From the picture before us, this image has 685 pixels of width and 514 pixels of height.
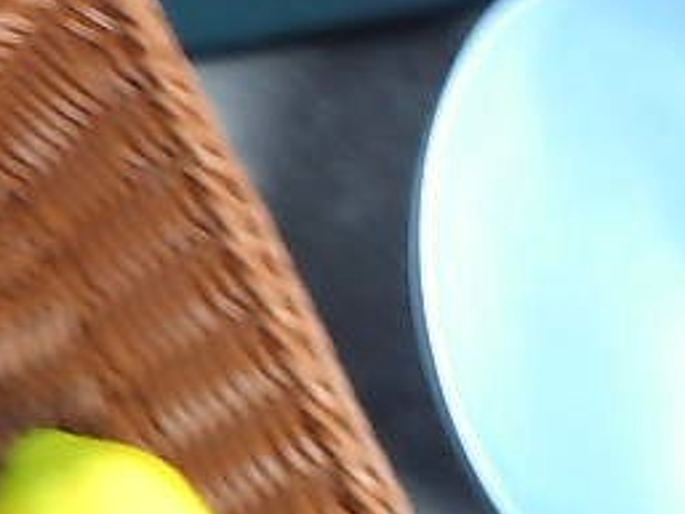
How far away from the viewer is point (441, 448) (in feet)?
1.244

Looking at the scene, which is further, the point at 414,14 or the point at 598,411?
the point at 414,14

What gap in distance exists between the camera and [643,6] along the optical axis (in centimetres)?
41.6

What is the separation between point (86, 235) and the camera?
1.043 ft

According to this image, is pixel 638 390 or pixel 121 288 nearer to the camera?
pixel 121 288

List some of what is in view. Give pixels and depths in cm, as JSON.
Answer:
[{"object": "basket", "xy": [321, 510], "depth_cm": 29.3}]

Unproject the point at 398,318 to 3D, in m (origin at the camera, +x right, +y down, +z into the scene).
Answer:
(0.018, 0.020, 0.390)

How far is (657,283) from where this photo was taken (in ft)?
1.400

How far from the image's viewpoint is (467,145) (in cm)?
37.2

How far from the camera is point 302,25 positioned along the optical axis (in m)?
0.412

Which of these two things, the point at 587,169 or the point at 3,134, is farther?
the point at 587,169

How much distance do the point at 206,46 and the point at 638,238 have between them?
0.163m

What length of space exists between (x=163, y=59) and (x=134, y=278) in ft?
0.182

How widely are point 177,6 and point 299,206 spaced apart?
0.242ft

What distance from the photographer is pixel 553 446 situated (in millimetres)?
382

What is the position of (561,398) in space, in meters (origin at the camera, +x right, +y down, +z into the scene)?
(0.071, 0.046, 0.390)

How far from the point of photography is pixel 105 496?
25.4 cm

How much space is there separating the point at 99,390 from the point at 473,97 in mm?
143
